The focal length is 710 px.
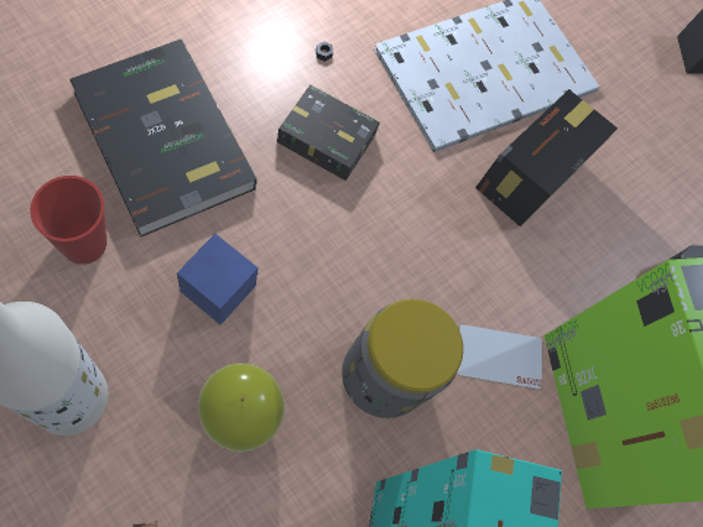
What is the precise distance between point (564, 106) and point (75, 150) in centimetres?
53.2

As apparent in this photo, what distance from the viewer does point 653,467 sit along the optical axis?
0.605 metres

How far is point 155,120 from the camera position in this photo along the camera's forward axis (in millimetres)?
755

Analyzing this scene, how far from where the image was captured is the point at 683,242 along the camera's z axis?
84.0 cm

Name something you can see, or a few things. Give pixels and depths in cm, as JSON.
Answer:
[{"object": "book", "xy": [484, 69], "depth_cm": 87.0}, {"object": "bottle", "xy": [25, 359], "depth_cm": 45.4}]

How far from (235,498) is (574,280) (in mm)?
426

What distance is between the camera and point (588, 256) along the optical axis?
81.3 cm

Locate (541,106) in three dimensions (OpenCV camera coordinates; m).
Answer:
(0.218, -0.185, 0.864)

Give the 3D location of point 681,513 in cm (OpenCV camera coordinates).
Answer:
(31.2, 23.9, 72.9)

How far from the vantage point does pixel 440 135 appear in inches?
32.54

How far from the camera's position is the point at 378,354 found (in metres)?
0.594

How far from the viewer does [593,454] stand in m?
0.692

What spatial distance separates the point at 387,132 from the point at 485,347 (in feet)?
0.877

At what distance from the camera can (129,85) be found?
30.12 inches

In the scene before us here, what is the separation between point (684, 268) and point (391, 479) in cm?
28.6
